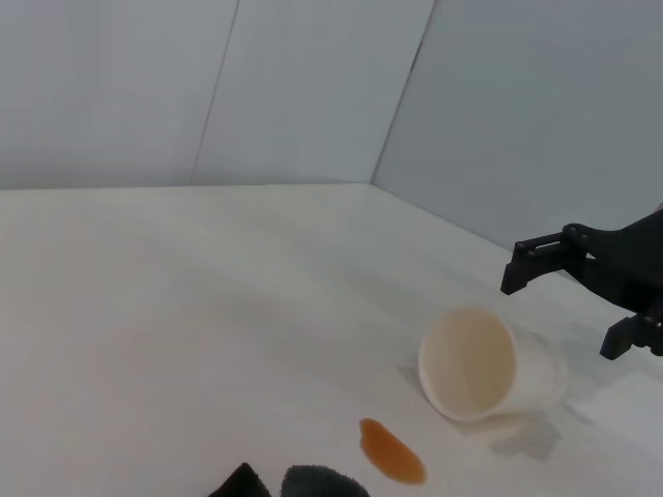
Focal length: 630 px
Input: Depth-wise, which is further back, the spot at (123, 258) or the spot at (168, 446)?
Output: The spot at (123, 258)
